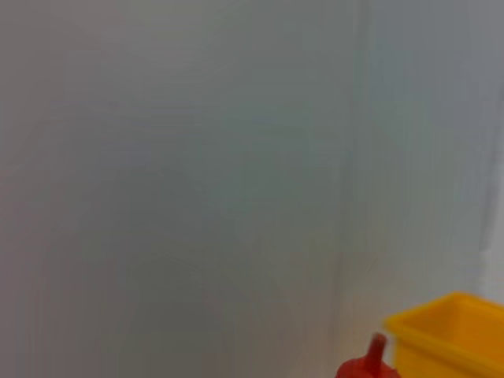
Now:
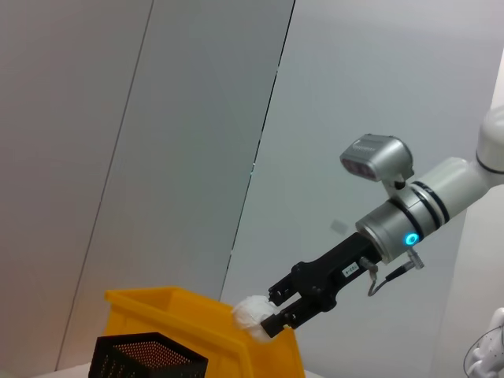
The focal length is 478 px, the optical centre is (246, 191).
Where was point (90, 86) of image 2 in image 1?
[227, 65]
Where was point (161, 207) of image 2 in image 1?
[314, 201]
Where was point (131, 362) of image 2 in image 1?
out of view
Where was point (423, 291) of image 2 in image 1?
out of view
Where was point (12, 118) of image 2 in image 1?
[144, 124]
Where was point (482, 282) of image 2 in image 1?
out of view
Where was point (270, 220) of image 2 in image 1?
[436, 196]
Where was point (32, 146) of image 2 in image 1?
[170, 155]
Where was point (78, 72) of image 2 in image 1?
[212, 48]
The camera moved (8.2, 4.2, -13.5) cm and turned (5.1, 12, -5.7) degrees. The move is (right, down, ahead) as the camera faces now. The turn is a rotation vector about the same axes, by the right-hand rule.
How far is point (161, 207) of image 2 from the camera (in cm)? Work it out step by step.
Match in image 1: (314, 201)
Lens distortion: small
Without the rotation = (314, 201) rotated by (-5.1, -12, 5.7) degrees = (210, 245)
Disparity in x = 210 - 161 = 49 px
Pixels from centre = 210 - 246 = -36 px
Depth = (focal length × move right - pixels from centre × move ahead) / disparity = (478 × 8.2 - (-36) × (-13.5)) / 49 = (3919.6 - 486) / 49 = 3433.6 / 49 = 70.1 cm
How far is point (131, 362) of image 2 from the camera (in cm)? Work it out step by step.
Match in image 1: out of view, so can't triangulate
Depth by eye ≈ 38.7 cm
